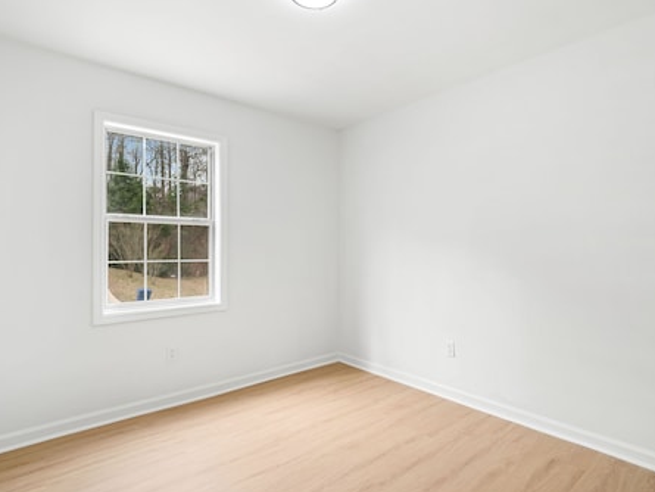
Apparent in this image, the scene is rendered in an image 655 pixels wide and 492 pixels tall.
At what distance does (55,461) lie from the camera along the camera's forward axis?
8.38ft

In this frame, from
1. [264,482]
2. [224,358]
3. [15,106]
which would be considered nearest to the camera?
[264,482]

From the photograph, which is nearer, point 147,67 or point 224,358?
point 147,67

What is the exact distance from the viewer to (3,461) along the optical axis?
8.42 ft

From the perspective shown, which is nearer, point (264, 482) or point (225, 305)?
point (264, 482)

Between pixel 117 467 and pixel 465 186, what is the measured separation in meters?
3.14

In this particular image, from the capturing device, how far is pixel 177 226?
140 inches

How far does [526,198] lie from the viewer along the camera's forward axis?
289cm

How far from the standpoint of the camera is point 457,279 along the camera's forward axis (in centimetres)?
336

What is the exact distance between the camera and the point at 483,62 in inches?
115

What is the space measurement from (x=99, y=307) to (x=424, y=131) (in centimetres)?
305

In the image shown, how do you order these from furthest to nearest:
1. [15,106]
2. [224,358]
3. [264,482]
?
[224,358], [15,106], [264,482]

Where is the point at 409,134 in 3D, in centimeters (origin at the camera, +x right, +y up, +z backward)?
(80, 107, -378)

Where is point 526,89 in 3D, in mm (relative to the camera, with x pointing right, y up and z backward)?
(1485, 1169, -2867)

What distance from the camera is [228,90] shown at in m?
3.52

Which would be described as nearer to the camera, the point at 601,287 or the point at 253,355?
the point at 601,287

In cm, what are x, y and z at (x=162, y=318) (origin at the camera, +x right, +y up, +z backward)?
(-135, -60, -337)

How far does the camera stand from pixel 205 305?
3.59 metres

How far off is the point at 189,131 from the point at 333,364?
2.79 metres

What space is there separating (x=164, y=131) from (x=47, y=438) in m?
2.38

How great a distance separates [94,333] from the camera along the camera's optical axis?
3.05m

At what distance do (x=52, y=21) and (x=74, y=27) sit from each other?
0.11 meters

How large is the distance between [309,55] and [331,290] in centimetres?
255
